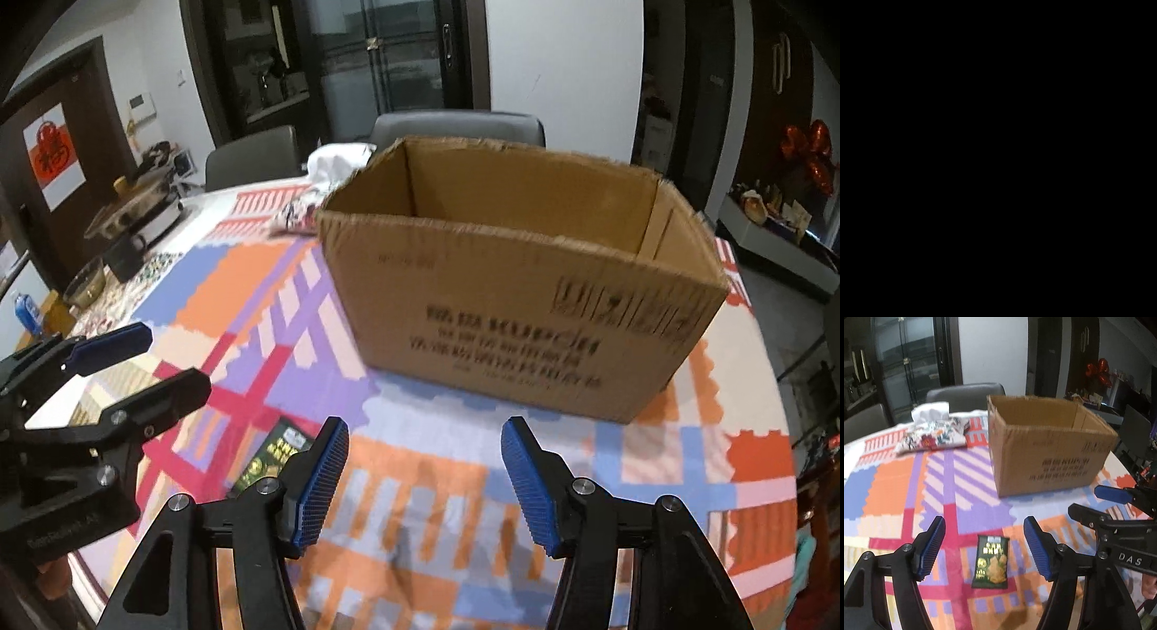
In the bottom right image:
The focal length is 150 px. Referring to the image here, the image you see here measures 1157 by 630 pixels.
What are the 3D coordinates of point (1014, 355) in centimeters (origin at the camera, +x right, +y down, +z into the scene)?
(16.2, -105.6, 100.8)

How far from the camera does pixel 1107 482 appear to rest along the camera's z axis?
1.093 feet

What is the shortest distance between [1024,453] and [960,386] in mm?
576

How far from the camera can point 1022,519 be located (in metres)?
0.256

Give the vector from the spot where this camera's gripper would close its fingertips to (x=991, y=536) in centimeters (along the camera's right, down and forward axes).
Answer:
(0.1, 5.8, 8.9)

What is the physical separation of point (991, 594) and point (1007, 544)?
0.084m

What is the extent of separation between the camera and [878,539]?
0.193 meters

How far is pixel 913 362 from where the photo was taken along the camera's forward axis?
0.884 meters

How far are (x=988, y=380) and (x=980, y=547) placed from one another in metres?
1.340

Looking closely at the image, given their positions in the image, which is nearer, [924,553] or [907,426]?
[924,553]

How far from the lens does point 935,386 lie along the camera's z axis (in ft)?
3.730

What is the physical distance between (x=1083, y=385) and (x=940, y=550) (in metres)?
2.941

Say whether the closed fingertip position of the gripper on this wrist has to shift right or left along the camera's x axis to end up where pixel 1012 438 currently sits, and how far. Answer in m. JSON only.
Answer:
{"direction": "right", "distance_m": 0.030}

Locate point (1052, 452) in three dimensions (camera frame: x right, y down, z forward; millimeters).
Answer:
(81, -32, 216)

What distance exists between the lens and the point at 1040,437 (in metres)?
0.192

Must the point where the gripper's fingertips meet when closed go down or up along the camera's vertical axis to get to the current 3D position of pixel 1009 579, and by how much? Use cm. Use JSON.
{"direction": "down", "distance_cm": 11.6}

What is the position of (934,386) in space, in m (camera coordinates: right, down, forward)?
(-0.601, -0.844, 1.133)

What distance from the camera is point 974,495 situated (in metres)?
0.289

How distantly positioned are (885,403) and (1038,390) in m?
3.135

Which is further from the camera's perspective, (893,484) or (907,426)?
(907,426)

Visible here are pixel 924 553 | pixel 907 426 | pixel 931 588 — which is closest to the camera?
pixel 924 553

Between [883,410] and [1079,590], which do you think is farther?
[883,410]

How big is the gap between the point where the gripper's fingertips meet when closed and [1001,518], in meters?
0.135

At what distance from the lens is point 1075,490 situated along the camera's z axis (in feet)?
1.015

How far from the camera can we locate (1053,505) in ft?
0.918

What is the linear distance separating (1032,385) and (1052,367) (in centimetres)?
87.4

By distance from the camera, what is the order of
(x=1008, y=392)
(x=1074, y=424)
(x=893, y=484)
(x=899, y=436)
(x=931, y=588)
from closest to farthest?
(x=931, y=588) < (x=893, y=484) < (x=1074, y=424) < (x=899, y=436) < (x=1008, y=392)
